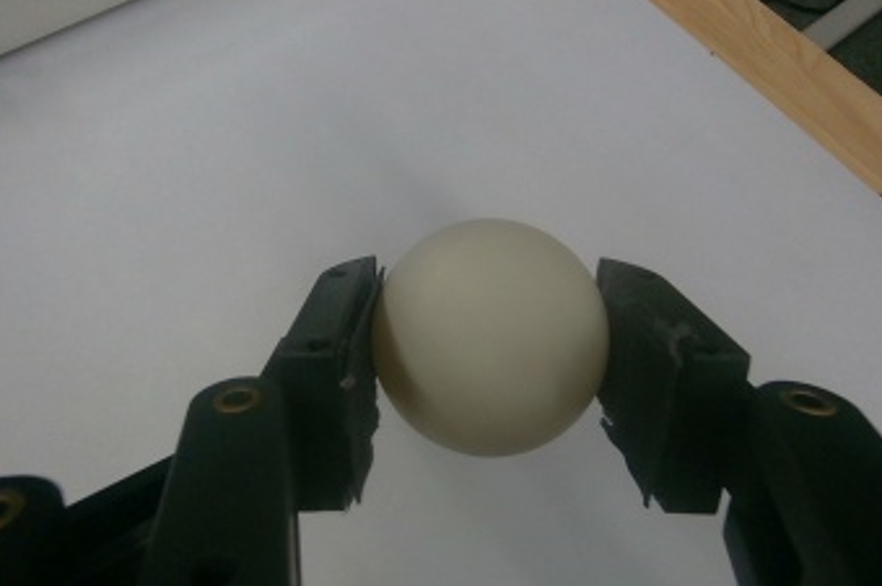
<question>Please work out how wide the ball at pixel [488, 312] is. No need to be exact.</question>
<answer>approximately 4 centimeters</answer>
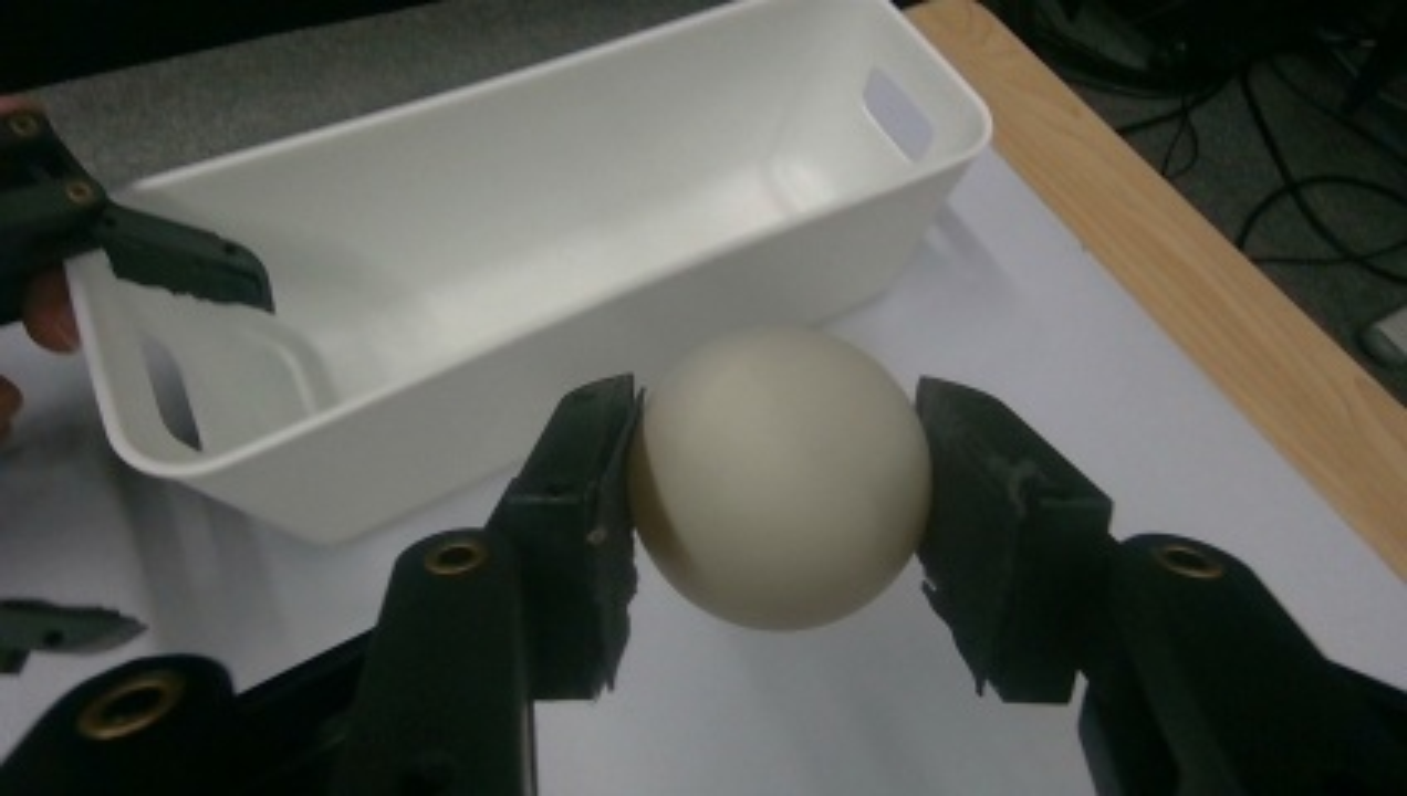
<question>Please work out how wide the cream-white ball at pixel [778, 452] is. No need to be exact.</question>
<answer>approximately 4 centimeters</answer>
